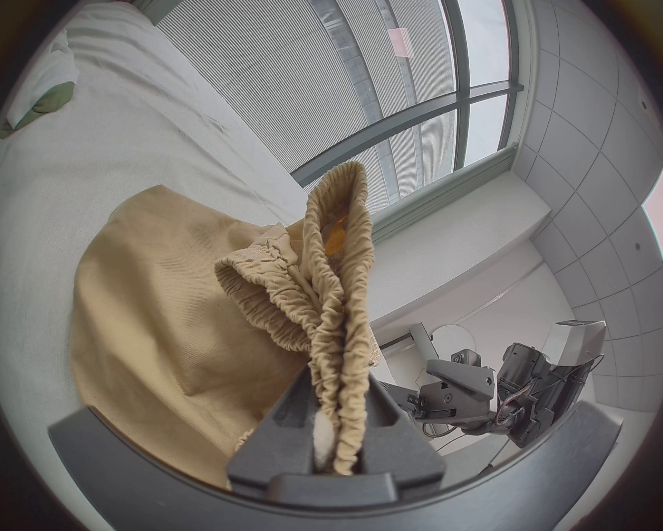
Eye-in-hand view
Question: depth from camera for the spot at pixel (x=288, y=189)
Give it in m. No need to be exact.
Answer: 0.8 m

Question: State how much farther from the camera the spot at pixel (x=424, y=223) is than the spot at pixel (x=191, y=155). Give it in m. No need to be exact.
Answer: 1.6 m

Question: How far is the spot at pixel (x=288, y=189) to the spot at pixel (x=470, y=297) in m? No need to be exact.
Answer: 2.3 m

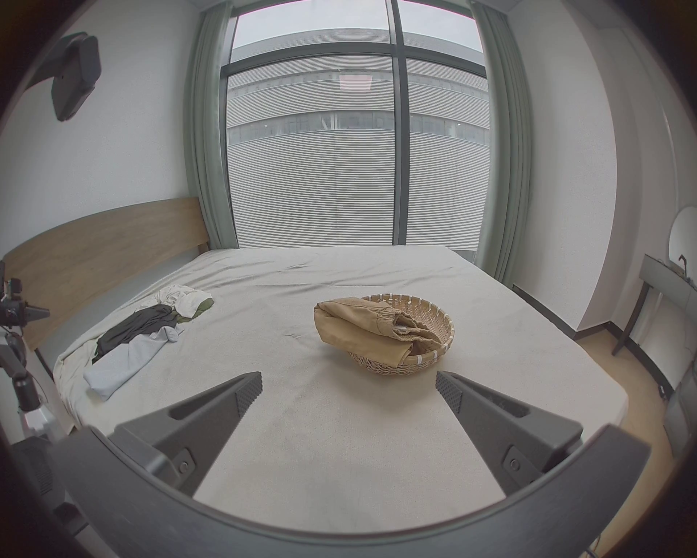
Question: depth from camera for the spot at pixel (x=342, y=218)
Give it in m. No need to be exact.
Answer: 1.5 m

Question: How far is the spot at pixel (x=427, y=130) to the spot at pixel (x=342, y=218) in m? No need to be exact.
Answer: 0.9 m

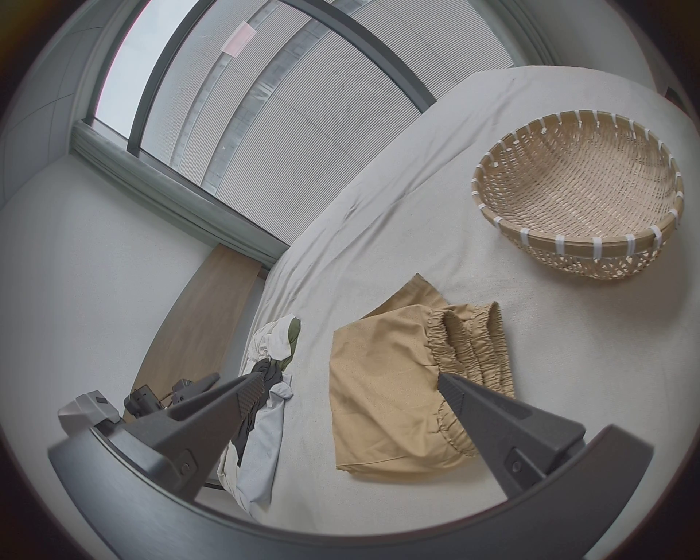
Question: depth from camera for the spot at pixel (x=309, y=175)
Give it in m. No need to be exact.
Answer: 1.1 m

Question: How far is the spot at pixel (x=345, y=278) to the spot at pixel (x=303, y=265) in m? No need to be exact.
Answer: 0.4 m

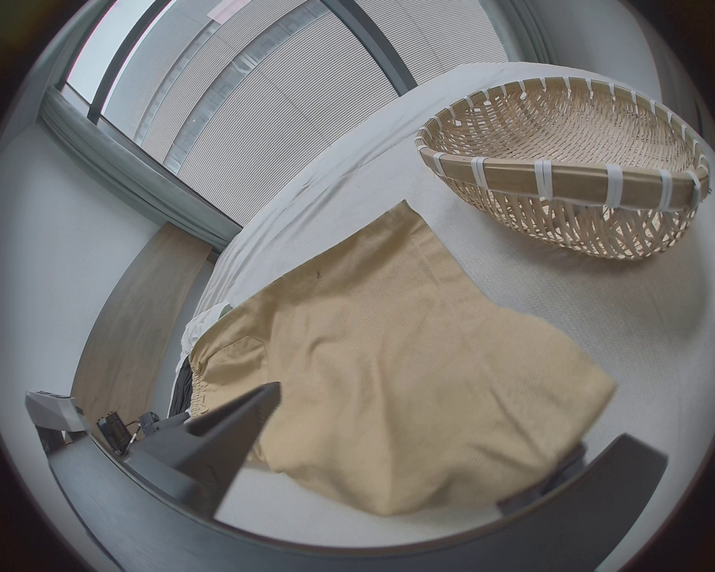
Question: depth from camera for the spot at pixel (x=460, y=142)
Give it in m. No need to be exact.
Answer: 0.2 m

Question: How far is the spot at pixel (x=328, y=211) to the spot at pixel (x=283, y=290) in m? No need to be exact.
Answer: 0.2 m

